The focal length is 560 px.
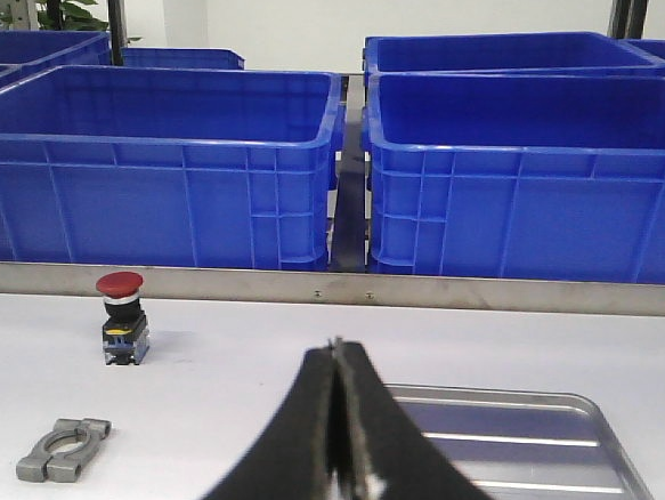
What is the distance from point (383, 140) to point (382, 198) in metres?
0.058

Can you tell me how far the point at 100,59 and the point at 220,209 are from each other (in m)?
0.644

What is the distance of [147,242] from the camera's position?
60.9cm

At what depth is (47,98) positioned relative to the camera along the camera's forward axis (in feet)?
2.578

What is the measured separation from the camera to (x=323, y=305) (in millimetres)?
611

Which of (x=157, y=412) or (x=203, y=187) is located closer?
(x=157, y=412)

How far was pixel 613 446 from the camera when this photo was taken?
1.323ft

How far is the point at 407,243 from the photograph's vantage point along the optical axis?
1.941ft

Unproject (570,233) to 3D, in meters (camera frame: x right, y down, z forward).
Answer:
(0.240, -0.017, 0.573)

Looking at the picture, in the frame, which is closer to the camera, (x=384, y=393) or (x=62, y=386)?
(x=384, y=393)

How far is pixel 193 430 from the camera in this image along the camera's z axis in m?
0.421

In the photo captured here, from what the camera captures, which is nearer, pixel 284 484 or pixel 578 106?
pixel 284 484

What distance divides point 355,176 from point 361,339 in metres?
0.366

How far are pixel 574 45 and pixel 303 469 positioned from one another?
45.42 inches

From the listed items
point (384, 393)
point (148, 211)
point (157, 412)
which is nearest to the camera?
point (384, 393)

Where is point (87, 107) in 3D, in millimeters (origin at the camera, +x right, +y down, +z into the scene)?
(-368, -213, 839)

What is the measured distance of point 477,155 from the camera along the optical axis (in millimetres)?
534

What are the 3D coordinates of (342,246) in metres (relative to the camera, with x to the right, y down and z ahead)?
(0.012, -0.005, 0.653)

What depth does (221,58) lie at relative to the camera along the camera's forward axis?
2.065 meters

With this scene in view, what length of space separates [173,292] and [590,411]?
423 mm

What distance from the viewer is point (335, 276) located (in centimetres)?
60.3

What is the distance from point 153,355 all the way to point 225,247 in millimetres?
142

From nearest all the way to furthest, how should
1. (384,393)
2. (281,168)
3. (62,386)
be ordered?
(384,393) → (62,386) → (281,168)
